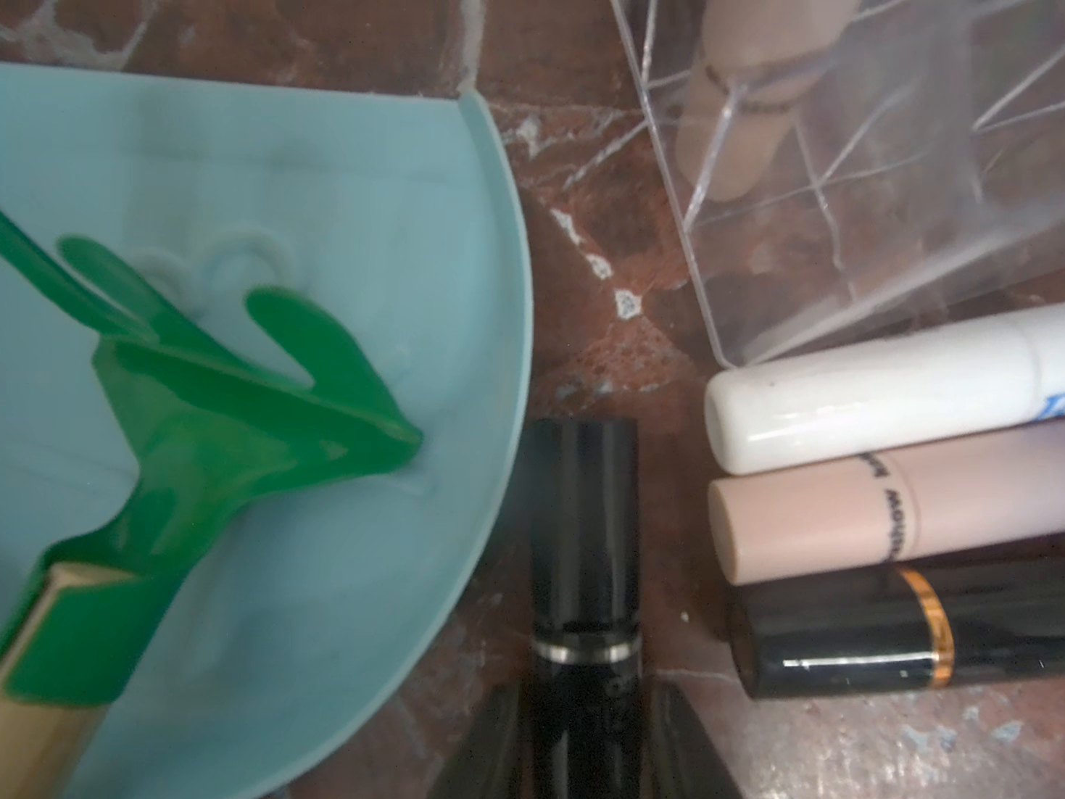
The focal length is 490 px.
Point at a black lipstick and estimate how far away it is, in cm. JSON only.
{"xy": [564, 487], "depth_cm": 8.5}
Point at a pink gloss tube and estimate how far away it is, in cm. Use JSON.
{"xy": [960, 494], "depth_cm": 8.2}
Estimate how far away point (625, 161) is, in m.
0.104
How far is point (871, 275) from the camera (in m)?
0.100
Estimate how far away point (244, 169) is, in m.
0.104
